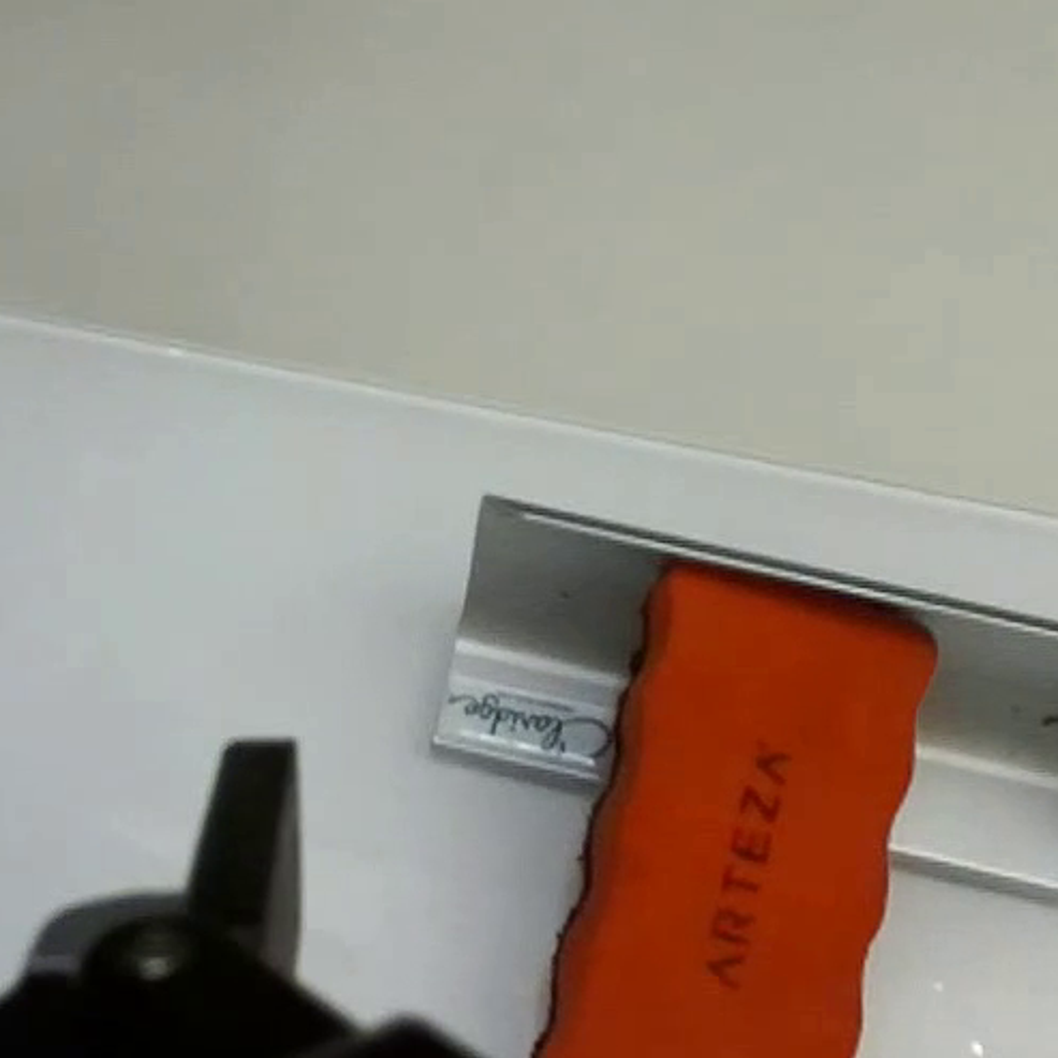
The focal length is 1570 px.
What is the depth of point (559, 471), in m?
0.395
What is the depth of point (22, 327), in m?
0.411
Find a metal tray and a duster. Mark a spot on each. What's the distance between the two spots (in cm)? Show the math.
Metal tray: pixel (1011, 823), depth ≈ 34.8 cm
Duster: pixel (741, 861), depth ≈ 29.5 cm
Gap across the image ≈ 7.0 cm
Depth gap = 34.8 − 29.5 = 5.3 cm
Distance = √(gap across the image² + depth gap²) = √(7.0² + 5.3²) = 8.8 cm
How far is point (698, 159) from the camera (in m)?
0.451
